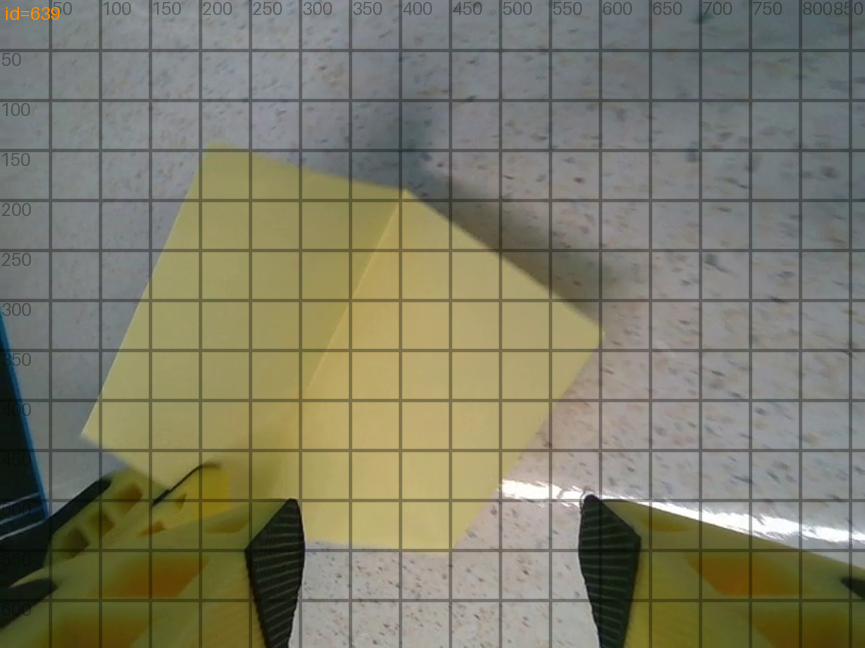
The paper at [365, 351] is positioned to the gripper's left.
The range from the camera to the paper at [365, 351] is 8.1in.
